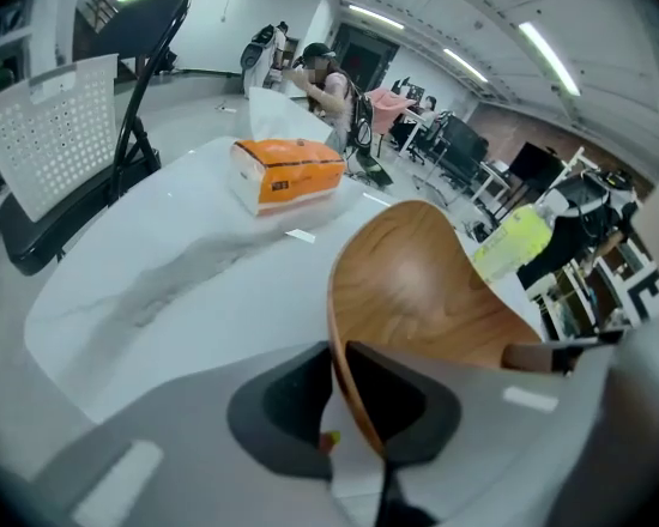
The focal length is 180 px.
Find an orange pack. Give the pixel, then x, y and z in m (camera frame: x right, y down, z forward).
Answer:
(286, 174), at (-0.053, -0.110, 0.205)

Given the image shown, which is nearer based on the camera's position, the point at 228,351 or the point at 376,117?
the point at 228,351

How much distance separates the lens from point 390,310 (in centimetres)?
15.2

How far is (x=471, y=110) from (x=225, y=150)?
22.591ft

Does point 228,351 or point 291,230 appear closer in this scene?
point 228,351

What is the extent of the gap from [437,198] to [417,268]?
93.53 inches

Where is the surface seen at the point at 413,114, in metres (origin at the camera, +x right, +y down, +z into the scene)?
(1.290, -2.293, 2.099)

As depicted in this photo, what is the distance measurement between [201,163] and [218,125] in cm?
176.9

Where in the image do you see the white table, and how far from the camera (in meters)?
(176, 277), 0.146 meters

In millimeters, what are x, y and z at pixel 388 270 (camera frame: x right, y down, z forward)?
(52, 6, 155)

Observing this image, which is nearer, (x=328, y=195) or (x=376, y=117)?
(x=328, y=195)

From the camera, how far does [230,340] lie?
0.138 m

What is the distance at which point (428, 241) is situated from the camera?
0.538ft

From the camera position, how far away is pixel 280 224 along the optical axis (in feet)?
0.761

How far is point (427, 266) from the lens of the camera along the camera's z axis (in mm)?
166

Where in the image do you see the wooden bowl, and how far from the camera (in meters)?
(425, 294), 0.164 meters

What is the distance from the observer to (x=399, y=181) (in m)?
1.792

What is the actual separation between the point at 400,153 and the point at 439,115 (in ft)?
3.605

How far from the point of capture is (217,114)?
1.468m

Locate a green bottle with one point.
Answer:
(512,242)

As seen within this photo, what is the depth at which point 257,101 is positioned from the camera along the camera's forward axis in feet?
0.510
